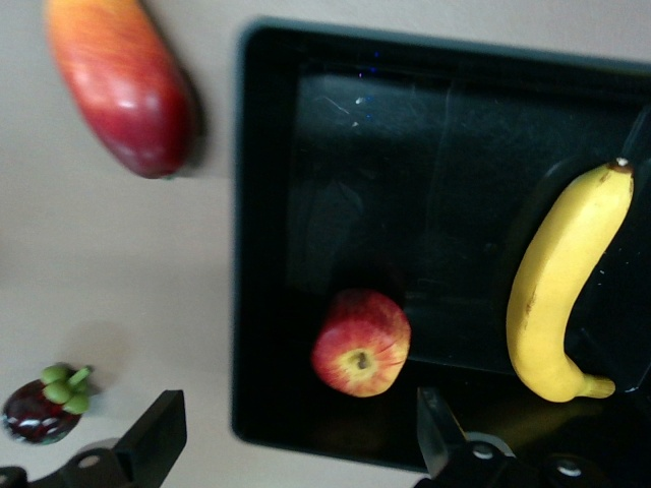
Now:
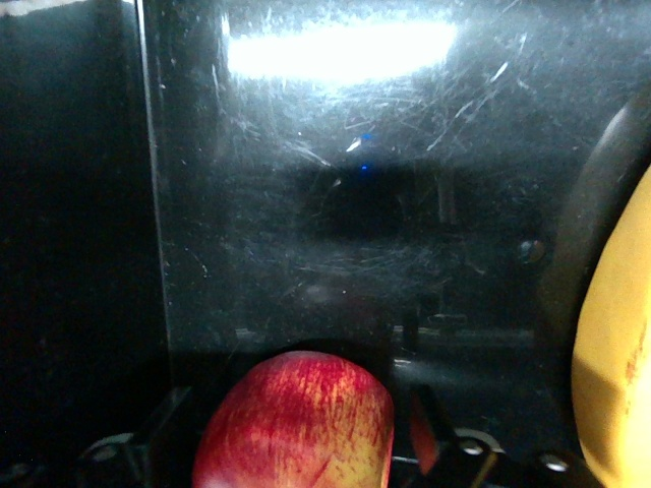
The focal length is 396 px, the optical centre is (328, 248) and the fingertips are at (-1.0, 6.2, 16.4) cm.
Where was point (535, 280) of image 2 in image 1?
[493, 262]
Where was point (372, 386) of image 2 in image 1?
[406, 319]
